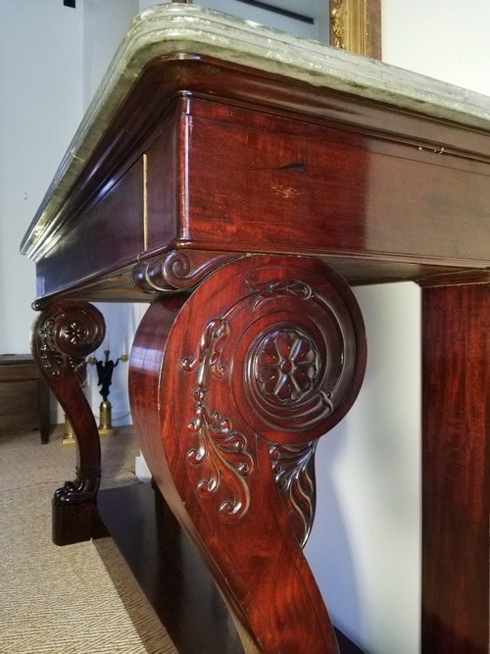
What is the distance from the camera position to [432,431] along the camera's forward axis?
658mm

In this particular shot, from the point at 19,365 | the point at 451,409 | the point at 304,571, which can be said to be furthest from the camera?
the point at 19,365

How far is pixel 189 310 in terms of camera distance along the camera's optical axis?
38 cm

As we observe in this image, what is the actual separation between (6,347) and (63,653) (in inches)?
104

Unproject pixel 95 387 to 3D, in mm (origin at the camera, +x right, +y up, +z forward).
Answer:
(-958, -389, 3119)

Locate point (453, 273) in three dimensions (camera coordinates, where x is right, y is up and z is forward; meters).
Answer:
(0.25, 0.07, 0.59)

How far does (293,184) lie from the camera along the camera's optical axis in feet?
1.28

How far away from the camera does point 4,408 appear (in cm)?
264

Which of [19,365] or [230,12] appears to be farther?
[19,365]

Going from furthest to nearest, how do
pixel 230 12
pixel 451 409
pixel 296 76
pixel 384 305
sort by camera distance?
pixel 230 12 > pixel 384 305 > pixel 451 409 > pixel 296 76

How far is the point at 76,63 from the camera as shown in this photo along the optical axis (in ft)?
11.1

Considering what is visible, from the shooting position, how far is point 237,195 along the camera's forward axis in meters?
0.37

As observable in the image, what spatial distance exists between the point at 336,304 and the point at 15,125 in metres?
3.42

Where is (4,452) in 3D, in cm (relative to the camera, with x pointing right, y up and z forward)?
(-119, -62, 240)

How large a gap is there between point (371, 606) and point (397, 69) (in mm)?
786

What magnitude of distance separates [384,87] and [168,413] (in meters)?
0.30

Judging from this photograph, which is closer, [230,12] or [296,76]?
[296,76]

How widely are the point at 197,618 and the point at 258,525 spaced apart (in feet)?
1.59

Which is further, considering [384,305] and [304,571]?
[384,305]

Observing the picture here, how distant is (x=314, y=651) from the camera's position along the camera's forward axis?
43 cm

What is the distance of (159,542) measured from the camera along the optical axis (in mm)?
1096

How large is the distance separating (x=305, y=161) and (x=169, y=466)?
0.86 feet

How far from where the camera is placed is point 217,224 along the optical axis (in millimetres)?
361
